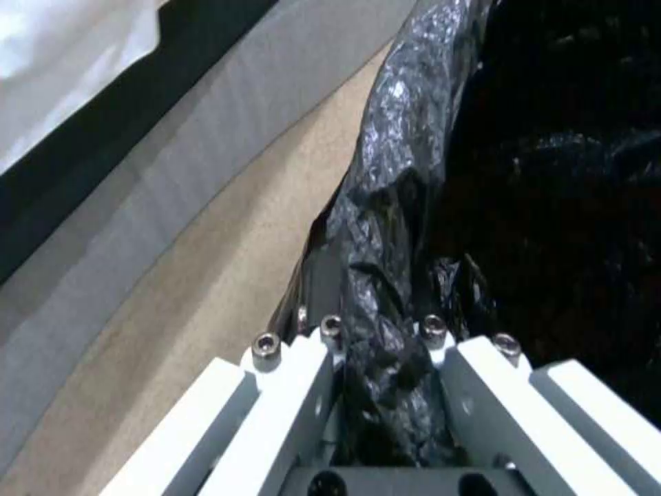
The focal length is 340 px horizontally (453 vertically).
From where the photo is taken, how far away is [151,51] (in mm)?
329

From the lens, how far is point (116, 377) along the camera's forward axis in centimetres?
45.4

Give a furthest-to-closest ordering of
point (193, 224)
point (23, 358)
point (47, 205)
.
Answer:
point (193, 224), point (23, 358), point (47, 205)

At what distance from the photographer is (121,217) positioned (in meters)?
0.445

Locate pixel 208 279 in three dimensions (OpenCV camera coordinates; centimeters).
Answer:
(-19.0, 4.0, 52.1)

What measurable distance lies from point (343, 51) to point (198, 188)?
359 mm

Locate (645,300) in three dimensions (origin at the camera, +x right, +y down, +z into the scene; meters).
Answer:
(0.190, 0.025, 0.200)

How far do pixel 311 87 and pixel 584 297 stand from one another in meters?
0.552

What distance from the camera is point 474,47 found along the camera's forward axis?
13.0 cm

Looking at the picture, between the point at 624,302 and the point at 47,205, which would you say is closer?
the point at 624,302

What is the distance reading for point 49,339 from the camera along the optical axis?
41.1cm

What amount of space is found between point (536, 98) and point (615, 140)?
5.2 cm

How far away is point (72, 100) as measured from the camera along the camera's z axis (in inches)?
10.90

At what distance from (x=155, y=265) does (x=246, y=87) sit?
259 millimetres

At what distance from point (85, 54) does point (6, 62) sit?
56mm

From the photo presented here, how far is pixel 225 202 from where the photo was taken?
58.9 cm

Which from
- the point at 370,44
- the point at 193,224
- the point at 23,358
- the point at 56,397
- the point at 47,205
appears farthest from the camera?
the point at 370,44

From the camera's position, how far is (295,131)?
2.190 feet

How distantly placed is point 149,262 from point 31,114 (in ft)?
0.944

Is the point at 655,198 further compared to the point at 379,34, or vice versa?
the point at 379,34

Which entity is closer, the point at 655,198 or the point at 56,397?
the point at 655,198

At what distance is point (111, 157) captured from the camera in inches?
14.13

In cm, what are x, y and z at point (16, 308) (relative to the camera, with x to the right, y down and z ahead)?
(-34.7, 5.3, 36.5)
